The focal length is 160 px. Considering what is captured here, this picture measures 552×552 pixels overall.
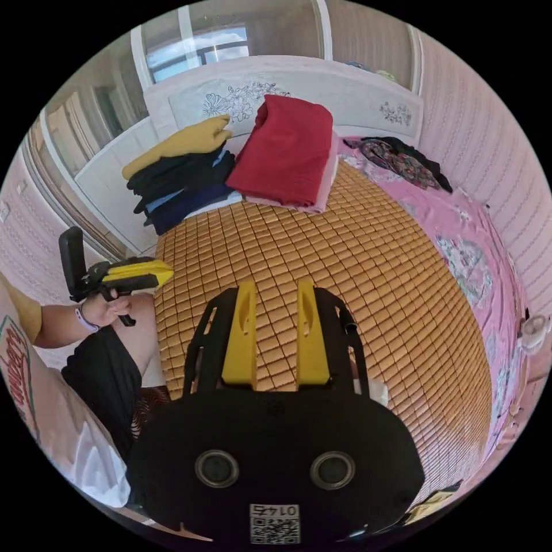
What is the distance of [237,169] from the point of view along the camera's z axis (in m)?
0.363

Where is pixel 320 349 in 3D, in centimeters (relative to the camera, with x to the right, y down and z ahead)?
(1.9, 3.1, 6.9)

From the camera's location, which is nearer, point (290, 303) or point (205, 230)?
point (290, 303)

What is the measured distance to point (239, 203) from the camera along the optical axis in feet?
1.451

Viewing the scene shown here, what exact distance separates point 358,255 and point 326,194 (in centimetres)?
17.3

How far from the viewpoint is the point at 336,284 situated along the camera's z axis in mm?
315

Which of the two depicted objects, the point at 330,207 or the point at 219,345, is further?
the point at 330,207

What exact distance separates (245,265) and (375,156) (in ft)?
2.616

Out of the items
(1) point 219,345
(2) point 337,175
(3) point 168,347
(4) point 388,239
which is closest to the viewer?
(1) point 219,345

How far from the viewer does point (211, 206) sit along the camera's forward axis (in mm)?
425

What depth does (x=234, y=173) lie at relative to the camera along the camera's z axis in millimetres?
365

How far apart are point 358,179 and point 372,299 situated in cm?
46.7

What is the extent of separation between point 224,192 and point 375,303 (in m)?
0.466

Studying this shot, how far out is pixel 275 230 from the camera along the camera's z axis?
15.25 inches

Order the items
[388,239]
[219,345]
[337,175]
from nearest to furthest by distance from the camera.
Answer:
[219,345]
[388,239]
[337,175]

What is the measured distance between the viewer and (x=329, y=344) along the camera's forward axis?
70 millimetres

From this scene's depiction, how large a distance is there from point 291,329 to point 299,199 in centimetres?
30.5

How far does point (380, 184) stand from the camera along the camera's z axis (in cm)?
46.6

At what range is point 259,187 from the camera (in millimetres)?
374

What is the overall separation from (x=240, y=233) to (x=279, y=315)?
0.759ft

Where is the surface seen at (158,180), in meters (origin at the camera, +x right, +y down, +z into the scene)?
(-0.306, -0.257, 0.293)

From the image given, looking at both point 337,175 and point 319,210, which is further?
point 337,175

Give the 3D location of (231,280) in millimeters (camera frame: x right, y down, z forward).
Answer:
(-101, -3, 336)
